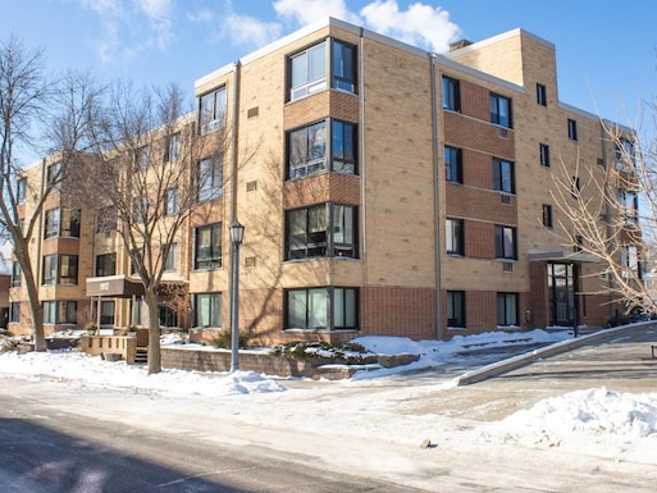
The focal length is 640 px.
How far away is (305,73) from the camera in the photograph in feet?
84.2

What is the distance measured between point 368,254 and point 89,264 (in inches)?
1051

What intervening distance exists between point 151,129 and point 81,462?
15671 millimetres

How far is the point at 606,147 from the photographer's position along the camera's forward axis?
3523cm

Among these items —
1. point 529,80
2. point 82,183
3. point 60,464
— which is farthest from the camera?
point 529,80

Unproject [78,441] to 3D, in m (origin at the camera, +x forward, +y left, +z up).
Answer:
(10.22, 4.01, -3.13)

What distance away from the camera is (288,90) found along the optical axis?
85.9 feet

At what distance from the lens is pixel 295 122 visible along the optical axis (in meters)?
25.3

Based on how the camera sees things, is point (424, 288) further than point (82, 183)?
Yes

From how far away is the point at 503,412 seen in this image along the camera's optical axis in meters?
12.2

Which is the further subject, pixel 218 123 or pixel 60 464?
pixel 218 123

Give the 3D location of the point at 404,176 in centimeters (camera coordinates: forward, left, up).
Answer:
(2610, -304, 284)

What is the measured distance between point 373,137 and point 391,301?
639 centimetres

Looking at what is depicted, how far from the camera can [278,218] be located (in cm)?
2569

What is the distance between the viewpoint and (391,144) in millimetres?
25781

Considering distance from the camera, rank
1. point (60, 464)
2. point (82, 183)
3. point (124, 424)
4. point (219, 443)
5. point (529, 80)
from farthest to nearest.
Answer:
point (529, 80) > point (82, 183) > point (124, 424) > point (219, 443) > point (60, 464)

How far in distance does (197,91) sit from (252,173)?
21.4 ft

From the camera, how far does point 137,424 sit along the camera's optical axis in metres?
12.2

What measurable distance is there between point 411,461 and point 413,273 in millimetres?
17216

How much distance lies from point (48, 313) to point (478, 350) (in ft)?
106

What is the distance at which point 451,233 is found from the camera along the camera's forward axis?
2806cm

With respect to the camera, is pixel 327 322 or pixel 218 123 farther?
pixel 218 123

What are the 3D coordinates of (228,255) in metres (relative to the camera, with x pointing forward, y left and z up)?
(27.95, 4.36, -0.39)
